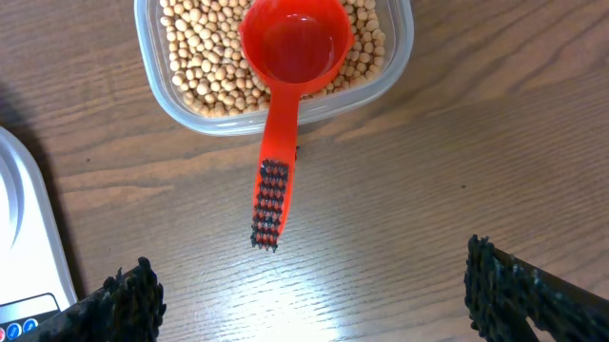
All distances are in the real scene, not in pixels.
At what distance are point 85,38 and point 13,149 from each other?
4.13 inches

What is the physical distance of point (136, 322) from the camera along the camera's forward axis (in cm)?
8.4

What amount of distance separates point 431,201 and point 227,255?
17.2cm

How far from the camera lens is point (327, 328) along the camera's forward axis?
254 mm

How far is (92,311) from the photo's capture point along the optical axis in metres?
0.07

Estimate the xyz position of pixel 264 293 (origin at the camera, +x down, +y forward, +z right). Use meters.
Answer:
(0.102, 0.255, -0.031)

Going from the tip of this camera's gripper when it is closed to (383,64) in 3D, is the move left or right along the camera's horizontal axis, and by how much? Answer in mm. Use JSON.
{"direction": "right", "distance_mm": 52}

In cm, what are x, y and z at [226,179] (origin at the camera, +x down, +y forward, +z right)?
(0.8, 25.4, -6.1)

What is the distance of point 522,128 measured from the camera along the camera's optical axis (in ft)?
0.81

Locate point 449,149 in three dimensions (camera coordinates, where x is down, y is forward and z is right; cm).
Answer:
(-1.6, 24.9, 12.0)

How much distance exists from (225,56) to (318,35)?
63mm

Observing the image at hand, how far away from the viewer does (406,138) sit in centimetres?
24.9

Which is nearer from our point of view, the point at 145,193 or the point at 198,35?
the point at 198,35

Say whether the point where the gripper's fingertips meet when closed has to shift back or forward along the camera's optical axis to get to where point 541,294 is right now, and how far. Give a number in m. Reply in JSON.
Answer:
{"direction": "back", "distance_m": 0.029}

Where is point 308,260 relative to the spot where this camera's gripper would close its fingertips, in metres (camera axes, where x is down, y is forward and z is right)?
(0.040, 0.158, 0.006)

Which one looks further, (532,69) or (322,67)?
(532,69)

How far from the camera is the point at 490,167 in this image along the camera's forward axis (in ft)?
0.81

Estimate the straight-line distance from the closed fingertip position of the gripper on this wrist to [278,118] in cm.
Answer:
10.1

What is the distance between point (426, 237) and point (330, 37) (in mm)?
171

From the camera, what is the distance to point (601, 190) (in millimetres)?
246

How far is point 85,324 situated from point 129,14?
266 millimetres

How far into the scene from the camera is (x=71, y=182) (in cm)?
25.7

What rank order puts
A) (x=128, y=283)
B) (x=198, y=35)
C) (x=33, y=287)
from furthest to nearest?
(x=33, y=287)
(x=198, y=35)
(x=128, y=283)

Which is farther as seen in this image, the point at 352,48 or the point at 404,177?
the point at 404,177

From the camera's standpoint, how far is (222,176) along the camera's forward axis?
25.4cm

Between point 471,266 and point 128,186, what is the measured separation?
0.839 ft

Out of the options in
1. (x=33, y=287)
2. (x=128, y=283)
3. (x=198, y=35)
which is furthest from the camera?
(x=33, y=287)
